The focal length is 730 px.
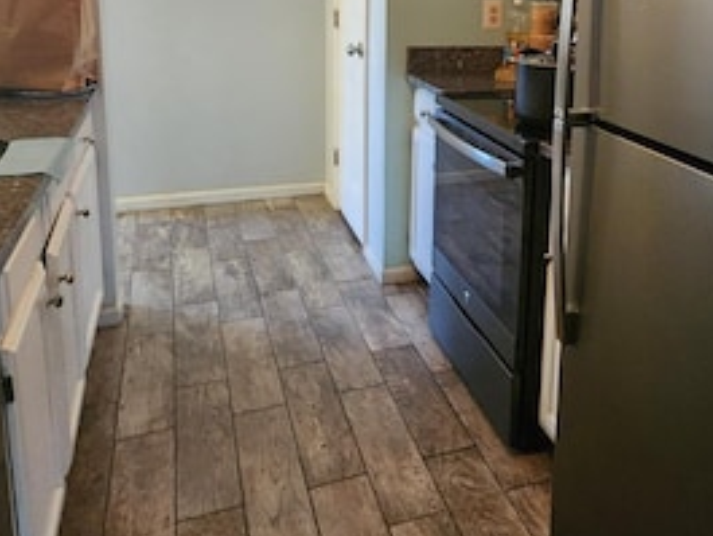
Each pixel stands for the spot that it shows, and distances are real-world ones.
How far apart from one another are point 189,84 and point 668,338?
3.65m

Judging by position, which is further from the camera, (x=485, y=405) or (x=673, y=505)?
(x=485, y=405)

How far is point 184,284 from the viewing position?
3.44 metres

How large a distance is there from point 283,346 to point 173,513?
33.0 inches

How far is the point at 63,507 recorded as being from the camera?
2140mm

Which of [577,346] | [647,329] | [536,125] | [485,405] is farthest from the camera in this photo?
[485,405]

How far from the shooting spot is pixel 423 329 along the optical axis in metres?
2.91

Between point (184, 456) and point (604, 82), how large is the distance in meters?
1.67

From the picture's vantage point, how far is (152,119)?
4.28m

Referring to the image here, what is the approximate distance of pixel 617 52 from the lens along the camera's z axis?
108 centimetres

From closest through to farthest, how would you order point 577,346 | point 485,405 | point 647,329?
point 647,329, point 577,346, point 485,405

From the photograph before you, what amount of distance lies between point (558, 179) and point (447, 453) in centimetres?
119

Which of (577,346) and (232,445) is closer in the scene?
(577,346)

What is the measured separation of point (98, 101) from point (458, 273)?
55.6 inches

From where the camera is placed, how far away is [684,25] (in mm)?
908

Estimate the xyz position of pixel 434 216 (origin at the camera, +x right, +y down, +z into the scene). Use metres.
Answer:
(0.30, -0.20, 2.71)

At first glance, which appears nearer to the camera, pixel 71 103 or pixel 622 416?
pixel 622 416

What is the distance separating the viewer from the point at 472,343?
2405mm

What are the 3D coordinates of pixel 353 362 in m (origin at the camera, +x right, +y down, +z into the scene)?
(0.02, 0.31, 2.73)

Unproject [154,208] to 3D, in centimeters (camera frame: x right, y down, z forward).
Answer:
(-107, -38, 442)

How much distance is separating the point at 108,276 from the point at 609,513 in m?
2.20

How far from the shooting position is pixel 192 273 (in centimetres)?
355

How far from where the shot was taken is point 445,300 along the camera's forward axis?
263 centimetres
